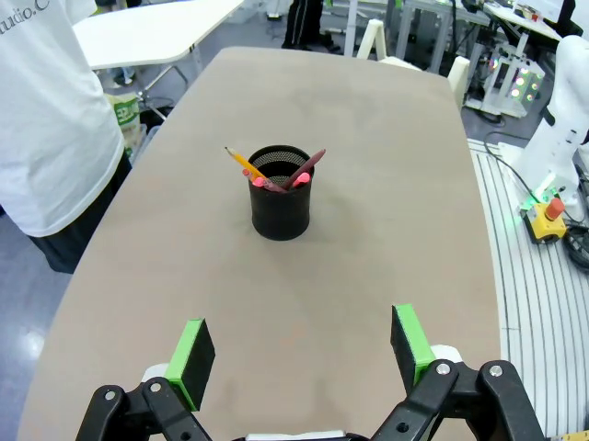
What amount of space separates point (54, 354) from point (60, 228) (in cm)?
27.8

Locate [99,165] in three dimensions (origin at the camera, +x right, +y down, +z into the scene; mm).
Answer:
(-383, -122, 569)

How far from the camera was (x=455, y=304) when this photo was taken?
403 mm

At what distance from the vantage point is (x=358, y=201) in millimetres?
499

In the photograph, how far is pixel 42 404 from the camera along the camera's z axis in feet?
0.983

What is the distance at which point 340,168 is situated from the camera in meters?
0.538

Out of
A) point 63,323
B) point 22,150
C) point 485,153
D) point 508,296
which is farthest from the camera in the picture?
point 485,153

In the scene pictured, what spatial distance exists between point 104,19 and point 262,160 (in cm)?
131.1

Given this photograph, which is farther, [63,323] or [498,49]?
[498,49]

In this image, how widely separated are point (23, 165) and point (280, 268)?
0.451 meters

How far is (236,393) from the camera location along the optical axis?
0.338 m

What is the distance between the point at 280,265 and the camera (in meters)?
0.434

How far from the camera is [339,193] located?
1.664 feet

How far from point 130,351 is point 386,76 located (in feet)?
2.503

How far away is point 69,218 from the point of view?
0.531 meters

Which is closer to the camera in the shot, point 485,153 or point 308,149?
point 308,149

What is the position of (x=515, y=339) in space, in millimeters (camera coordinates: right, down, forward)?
(407, 206, 501)

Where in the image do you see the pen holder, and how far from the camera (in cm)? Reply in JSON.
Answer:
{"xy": [278, 197], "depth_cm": 37.9}
